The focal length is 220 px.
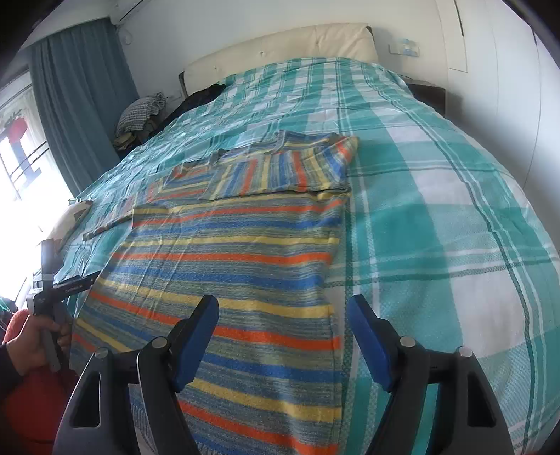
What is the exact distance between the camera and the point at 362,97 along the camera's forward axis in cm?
65.6

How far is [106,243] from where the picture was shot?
353mm

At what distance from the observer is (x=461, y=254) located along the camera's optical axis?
0.498 feet

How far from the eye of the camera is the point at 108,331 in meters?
0.18

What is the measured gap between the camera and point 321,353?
13.4 cm

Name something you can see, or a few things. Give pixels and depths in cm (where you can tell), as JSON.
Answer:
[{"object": "cream headboard", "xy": [279, 44]}, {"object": "striped sweater", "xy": [243, 252], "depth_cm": 22.3}]

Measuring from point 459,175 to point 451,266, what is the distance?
16.3cm

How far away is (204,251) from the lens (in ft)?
0.79

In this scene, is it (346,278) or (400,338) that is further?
(346,278)

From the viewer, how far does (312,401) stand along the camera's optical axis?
10.7cm

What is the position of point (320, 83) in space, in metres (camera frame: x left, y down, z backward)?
(-0.217, -0.800, -1.001)

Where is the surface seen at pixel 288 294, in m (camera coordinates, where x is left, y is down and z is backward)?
(-0.007, 0.056, -0.177)

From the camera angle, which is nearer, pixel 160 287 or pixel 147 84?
pixel 160 287

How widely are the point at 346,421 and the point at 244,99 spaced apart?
1.48 meters

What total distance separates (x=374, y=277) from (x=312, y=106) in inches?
28.57

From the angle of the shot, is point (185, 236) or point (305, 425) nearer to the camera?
point (305, 425)

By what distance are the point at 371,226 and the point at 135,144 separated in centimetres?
250.4

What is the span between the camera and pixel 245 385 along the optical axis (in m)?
0.12
